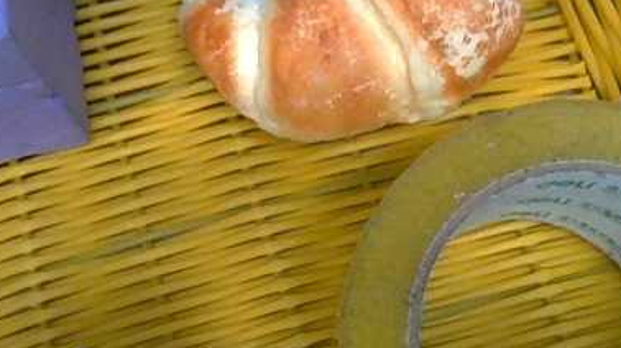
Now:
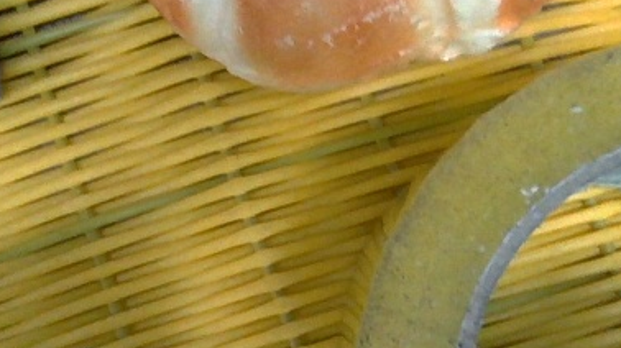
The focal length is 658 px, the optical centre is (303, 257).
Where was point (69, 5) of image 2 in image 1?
[142, 81]
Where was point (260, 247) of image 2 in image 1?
[274, 258]
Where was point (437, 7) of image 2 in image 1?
[403, 84]
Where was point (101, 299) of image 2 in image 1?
[151, 293]
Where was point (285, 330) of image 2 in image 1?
[290, 321]
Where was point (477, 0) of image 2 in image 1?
[429, 80]
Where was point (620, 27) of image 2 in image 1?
hidden
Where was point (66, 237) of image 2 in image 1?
[128, 246]
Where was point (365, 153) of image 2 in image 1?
[354, 193]
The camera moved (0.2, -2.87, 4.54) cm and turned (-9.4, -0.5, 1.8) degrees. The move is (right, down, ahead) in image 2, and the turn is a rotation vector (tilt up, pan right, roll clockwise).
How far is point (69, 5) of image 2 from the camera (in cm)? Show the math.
Same point in image 1: (142, 81)
Lens distortion: small
With the camera's turn undone = (142, 81) rotated by (9.4, 0.5, -1.8) degrees = (131, -35)
Shift in x = 131 - 69 = 62 px
Pixels from centre = 131 - 303 = -172 px
Depth = (focal length * move right - pixels from centre * move ahead) / shift = (658 * 0.2 - (-172) * 4.54) / 62 = (131.6 - (-780.88)) / 62 = 912.48 / 62 = 14.7 cm
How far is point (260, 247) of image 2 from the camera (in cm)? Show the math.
Same point in image 1: (274, 258)
Lens distortion: small
With the camera's turn undone = (274, 258) rotated by (9.4, 0.5, -1.8) degrees = (278, 150)
Shift in y = 150 - 247 = -97 px
Pixels from centre = 150 - 257 = -107 px
Depth = (focal length * move down - pixels from centre * move ahead) / shift = (658 * (-2.87) - (-107) * 4.54) / (-97) = (-1888.46 - (-485.78)) / (-97) = -1402.68 / (-97) = 14.5 cm
